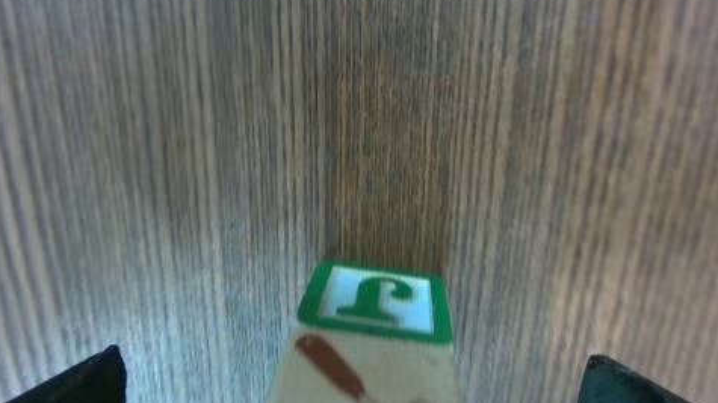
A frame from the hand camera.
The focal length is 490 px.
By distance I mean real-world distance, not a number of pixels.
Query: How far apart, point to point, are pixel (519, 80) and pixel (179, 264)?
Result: about 3.5 in
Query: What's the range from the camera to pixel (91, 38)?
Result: about 4.1 in
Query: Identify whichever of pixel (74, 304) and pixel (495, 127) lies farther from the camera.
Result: pixel (74, 304)
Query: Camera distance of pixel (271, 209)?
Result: about 4.5 in
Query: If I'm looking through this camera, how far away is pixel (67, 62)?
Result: about 4.2 in
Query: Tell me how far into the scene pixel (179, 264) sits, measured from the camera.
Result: about 4.7 in
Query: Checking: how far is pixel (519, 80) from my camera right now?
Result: about 4.0 in
